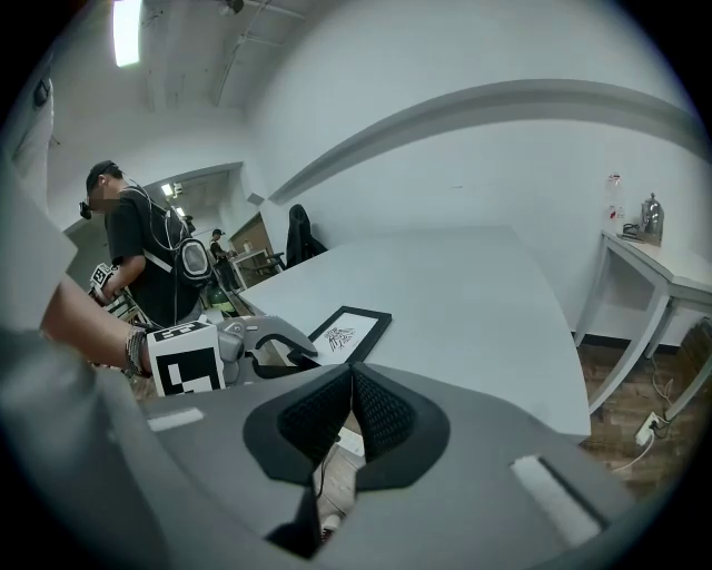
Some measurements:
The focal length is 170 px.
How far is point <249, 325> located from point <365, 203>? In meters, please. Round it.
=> approx. 1.35 m
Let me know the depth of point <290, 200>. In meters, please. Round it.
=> approx. 1.96 m
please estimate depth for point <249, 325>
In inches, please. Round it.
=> approx. 7 in
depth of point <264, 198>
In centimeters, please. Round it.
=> approx. 208 cm
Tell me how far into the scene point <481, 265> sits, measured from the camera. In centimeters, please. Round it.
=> approx. 39 cm
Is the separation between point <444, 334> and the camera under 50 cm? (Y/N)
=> Y
